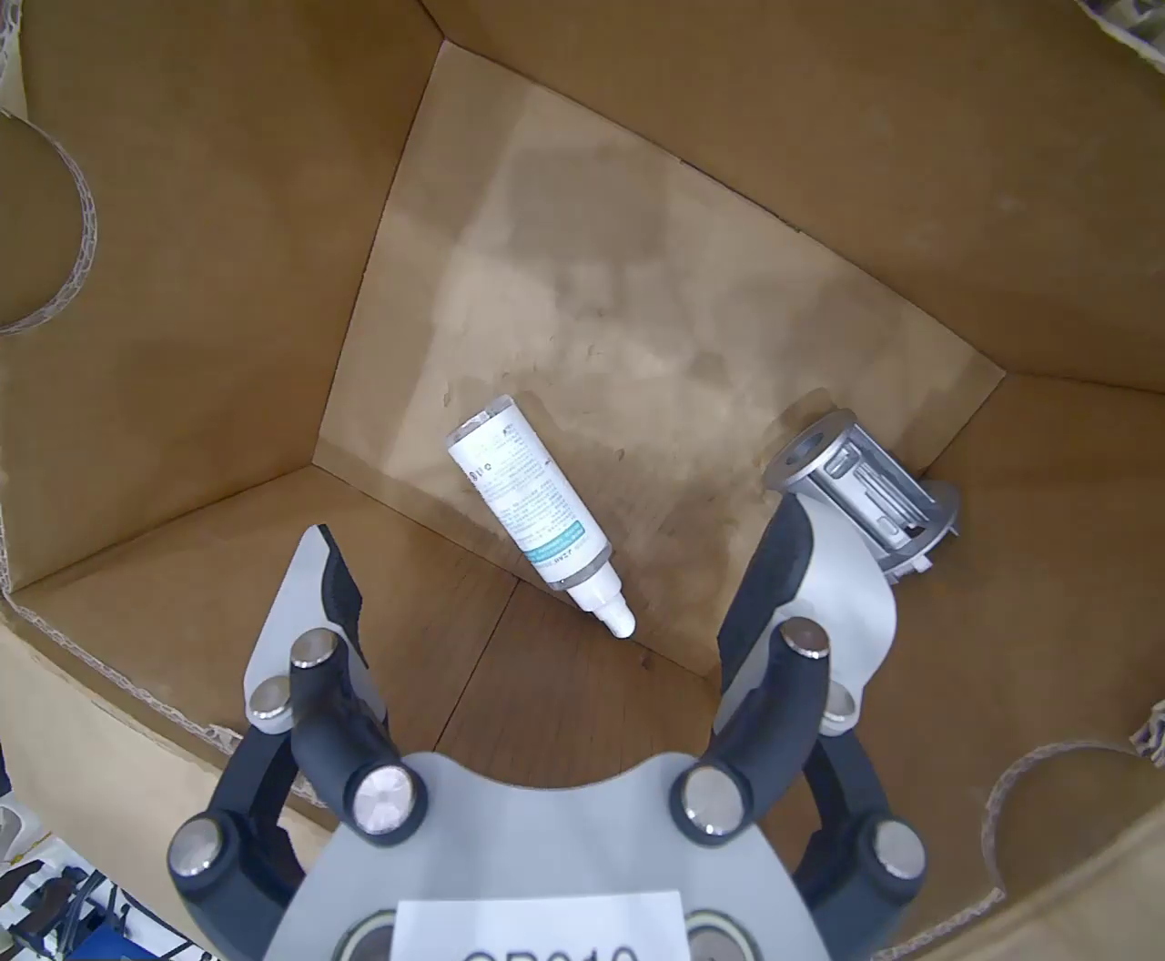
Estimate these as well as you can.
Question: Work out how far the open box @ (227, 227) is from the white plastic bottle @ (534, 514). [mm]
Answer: 156

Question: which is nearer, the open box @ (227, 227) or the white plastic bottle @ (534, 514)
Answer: open box

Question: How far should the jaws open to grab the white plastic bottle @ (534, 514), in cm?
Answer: 3.8

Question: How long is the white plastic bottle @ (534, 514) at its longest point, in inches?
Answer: 5.5

